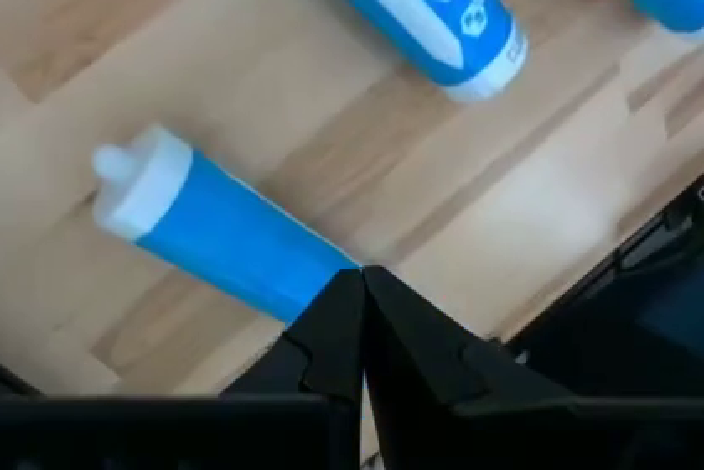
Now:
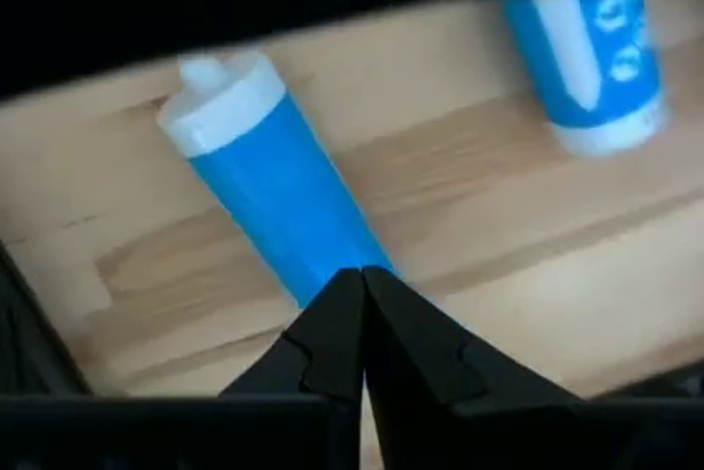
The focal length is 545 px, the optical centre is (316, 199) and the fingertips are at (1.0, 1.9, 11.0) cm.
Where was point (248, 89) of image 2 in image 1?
[161, 164]
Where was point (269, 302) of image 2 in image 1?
[253, 327]
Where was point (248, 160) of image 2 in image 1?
[185, 222]
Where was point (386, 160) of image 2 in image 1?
[307, 168]
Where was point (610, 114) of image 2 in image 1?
[480, 64]
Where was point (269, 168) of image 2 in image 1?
[205, 222]
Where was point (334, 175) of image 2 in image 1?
[264, 204]
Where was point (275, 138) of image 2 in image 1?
[201, 195]
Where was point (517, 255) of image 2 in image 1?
[457, 199]
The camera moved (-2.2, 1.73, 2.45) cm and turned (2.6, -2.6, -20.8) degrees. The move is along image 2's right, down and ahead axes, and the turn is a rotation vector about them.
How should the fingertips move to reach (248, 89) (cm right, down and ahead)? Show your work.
Same point in image 1: (161, 164)
Lens distortion: small
Corrected for the turn = (161, 164) rotated by (-2.6, 2.6, 20.8) degrees = (205, 141)
Disparity in y = 141 - 89 = 52 px
Pixels from centre = 141 - 199 = -58 px
Depth = (focal length * move down - pixels from centre * move ahead) / disparity = (545 * 1.73 - (-58) * 2.45) / 52 = (942.85 - (-142.1)) / 52 = 1084.95 / 52 = 20.9 cm
Right of the camera = (x - centre x) * depth / focal length = (248 - 316) * 20.9 / 545 = -2.6 cm
Down from the camera = (y - centre y) * depth / focal length = (89 - 199) * 20.9 / 545 = -4.2 cm
Offset = (right, down, depth) - fingertips = (-2.6, -4.2, 20.9) - (1.0, 1.9, 11.0) = (-3.6, -6.1, 9.9) cm
Between the fingers? no
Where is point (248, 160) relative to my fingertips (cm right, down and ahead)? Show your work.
Same point in image 1: (185, 222)
Lens distortion: small
Corrected for the turn = (185, 222) rotated by (-2.6, 2.6, 20.8) degrees = (206, 203)
Disparity in y = 203 - 160 = 43 px
Pixels from centre = 203 - 199 = 4 px
Depth = (focal length * move down - pixels from centre * move ahead) / disparity = (545 * 1.73 - 4 * 2.45) / 43 = (942.85 - 9.8) / 43 = 933.05 / 43 = 21.7 cm
Right of the camera = (x - centre x) * depth / focal length = (248 - 316) * 21.7 / 545 = -2.7 cm
Down from the camera = (y - centre y) * depth / focal length = (160 - 199) * 21.7 / 545 = -1.6 cm
Offset = (right, down, depth) - fingertips = (-2.7, -1.6, 21.7) - (1.0, 1.9, 11.0) = (-3.7, -3.5, 10.7) cm
Between the fingers? no
